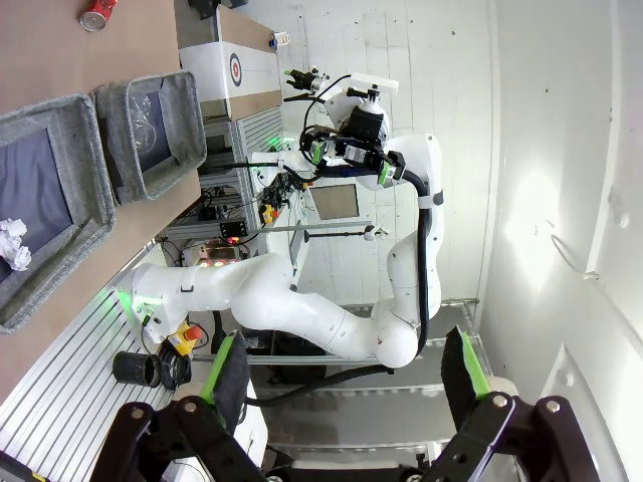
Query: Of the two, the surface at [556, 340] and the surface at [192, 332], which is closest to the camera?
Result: The surface at [192, 332].
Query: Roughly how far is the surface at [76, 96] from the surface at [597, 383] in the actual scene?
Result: 240.7 cm.
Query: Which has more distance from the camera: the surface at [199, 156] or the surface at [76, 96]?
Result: The surface at [199, 156].
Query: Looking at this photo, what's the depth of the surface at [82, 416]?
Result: 59.3 cm.
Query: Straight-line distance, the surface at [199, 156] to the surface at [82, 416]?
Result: 65.4 cm.
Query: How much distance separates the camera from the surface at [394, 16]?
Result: 273.8 cm.
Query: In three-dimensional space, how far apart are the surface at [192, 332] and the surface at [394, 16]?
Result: 304.4 cm.
